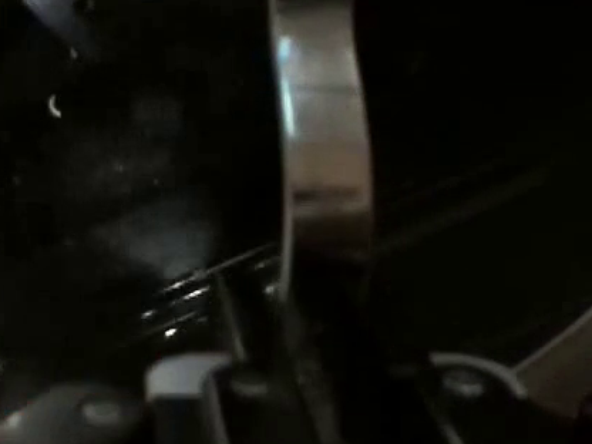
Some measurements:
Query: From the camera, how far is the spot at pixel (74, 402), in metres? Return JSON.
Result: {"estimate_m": 0.118}
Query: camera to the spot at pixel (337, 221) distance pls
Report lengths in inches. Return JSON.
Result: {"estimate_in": 6.2}
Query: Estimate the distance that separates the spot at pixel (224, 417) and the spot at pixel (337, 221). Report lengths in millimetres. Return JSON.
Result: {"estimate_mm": 45}
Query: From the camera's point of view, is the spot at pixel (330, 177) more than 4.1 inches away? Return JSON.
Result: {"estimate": true}
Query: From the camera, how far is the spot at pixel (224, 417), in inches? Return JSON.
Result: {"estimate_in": 4.8}
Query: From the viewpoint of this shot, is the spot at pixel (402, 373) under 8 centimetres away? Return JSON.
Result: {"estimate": false}
